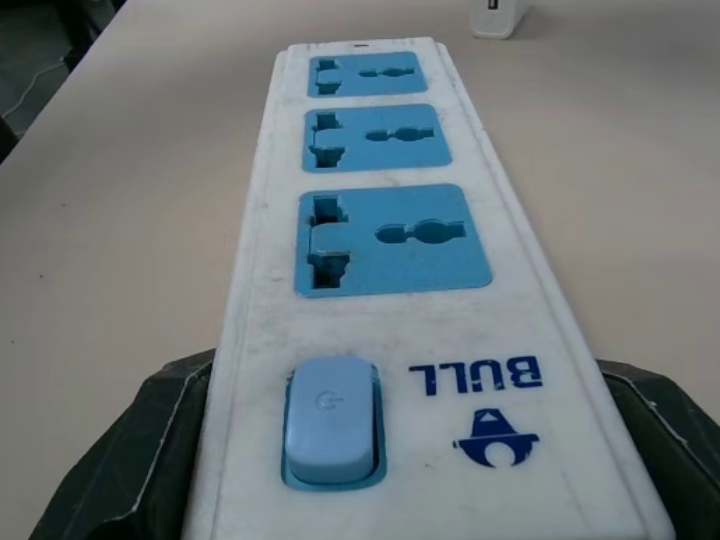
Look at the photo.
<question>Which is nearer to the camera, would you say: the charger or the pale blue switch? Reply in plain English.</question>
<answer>The pale blue switch is nearer the lens.</answer>
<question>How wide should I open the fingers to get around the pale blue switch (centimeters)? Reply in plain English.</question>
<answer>I'd estimate 1.0 centimeters.</answer>
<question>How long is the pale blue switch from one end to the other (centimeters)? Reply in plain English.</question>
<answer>1.6 centimeters or so.</answer>
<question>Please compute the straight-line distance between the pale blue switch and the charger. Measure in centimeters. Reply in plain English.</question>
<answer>Approximately 26.2 centimeters.</answer>
